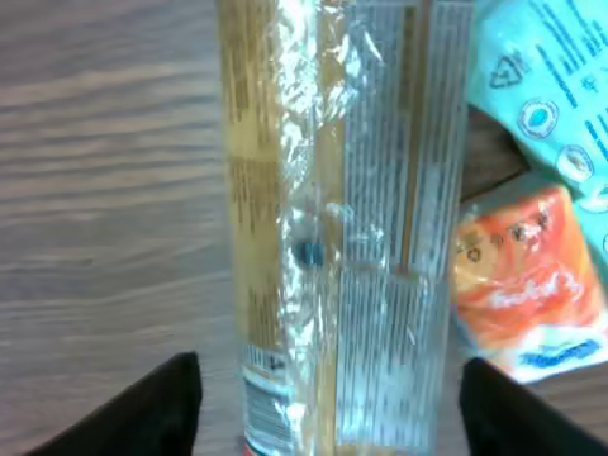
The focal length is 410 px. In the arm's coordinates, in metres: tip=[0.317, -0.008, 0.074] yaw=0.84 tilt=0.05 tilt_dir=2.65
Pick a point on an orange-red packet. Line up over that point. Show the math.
Orange-red packet: at (533, 252)
Going straight down, the gripper lands at: (335, 236)
Error right in the picture ≈ 0.066 m
Error up in the picture ≈ 0.008 m (measured parallel to the ground, though from here the point appears below the landing spot)
Picture right, in the arm's axes = (cos(yaw), sin(yaw)) = (cos(0.84), sin(0.84)) = (0.667, 0.745)
Picture up, in the arm's axes = (-sin(yaw), cos(yaw)) = (-0.745, 0.667)
Move = error right × picture right + error up × picture up = 0.066 × (0.667, 0.745) + 0.008 × (-0.745, 0.667) = (0.038, 0.055) m
Target = tip + move = (0.317, -0.008) + (0.038, 0.055) = (0.355, 0.047) m
Distance to move = √(0.038² + 0.055²) = 0.067 m
Lined up already (within 0.02 m)? 0.067 ≥ 0.02, so no
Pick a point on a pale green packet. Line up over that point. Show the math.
Pale green packet: at (604, 76)
Going straight down, the gripper lands at: (335, 236)
Error right in the picture ≈ 0.081 m
Error up in the picture ≈ 0.064 m
Picture right, in the arm's axes = (cos(yaw), sin(yaw)) = (cos(0.84), sin(0.84)) = (0.667, 0.745)
Picture up, in the arm's axes = (-sin(yaw), cos(yaw)) = (-0.745, 0.667)
Move = error right × picture right + error up × picture up = 0.081 × (0.667, 0.745) + 0.064 × (-0.745, 0.667) = (0.006, 0.103) m
Target = tip + move = (0.317, -0.008) + (0.006, 0.103) = (0.323, 0.095) m
Distance to move = √(0.006² + 0.103²) = 0.103 m
Lined up already (within 0.02 m)? 0.103 ≥ 0.02, so no
